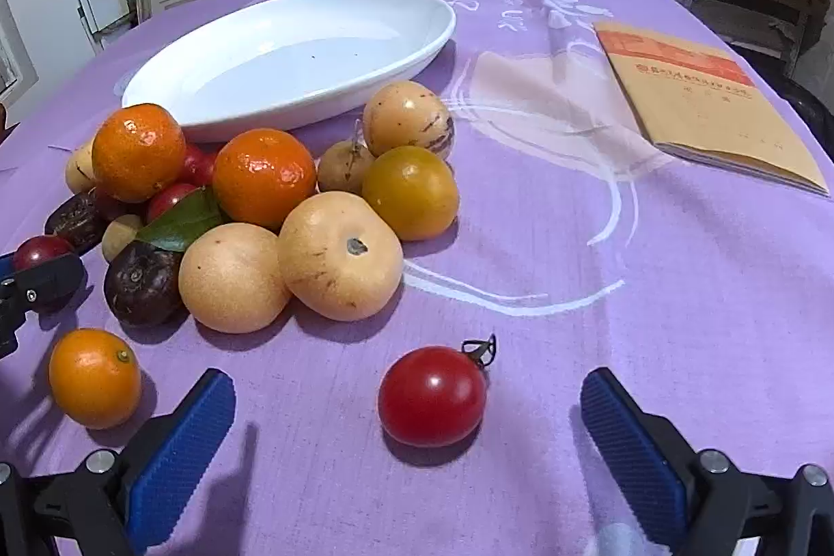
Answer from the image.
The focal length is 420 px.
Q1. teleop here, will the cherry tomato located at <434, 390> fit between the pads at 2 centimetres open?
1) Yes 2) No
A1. 2)

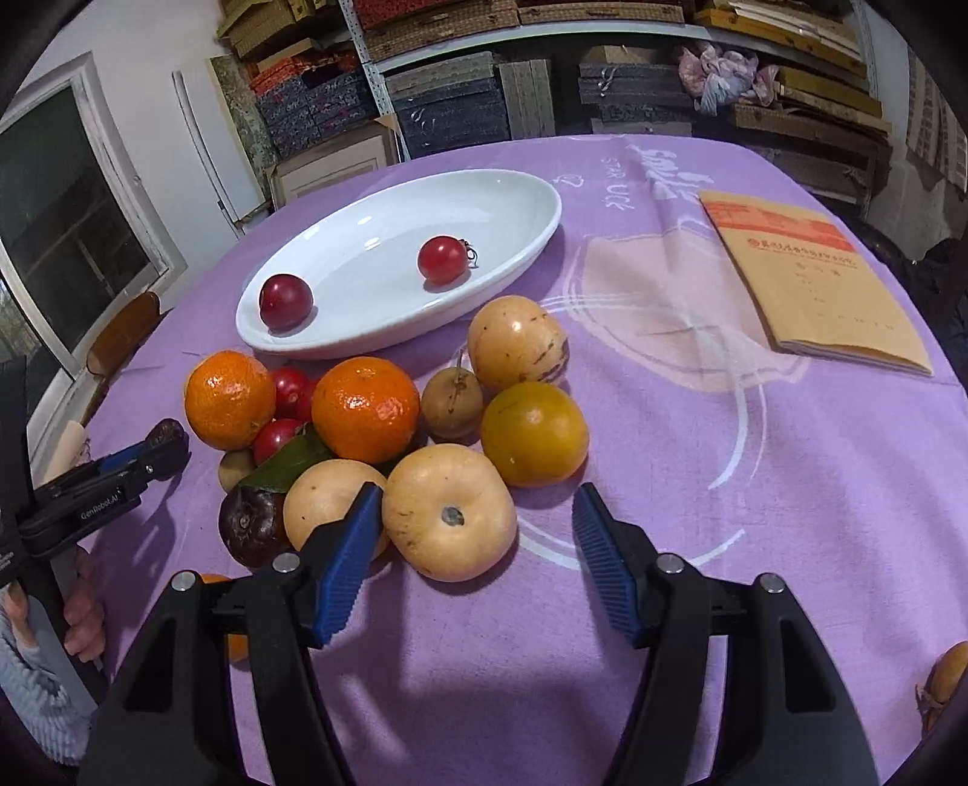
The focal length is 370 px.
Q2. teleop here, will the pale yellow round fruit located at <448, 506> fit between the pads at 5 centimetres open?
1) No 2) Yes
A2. 2)

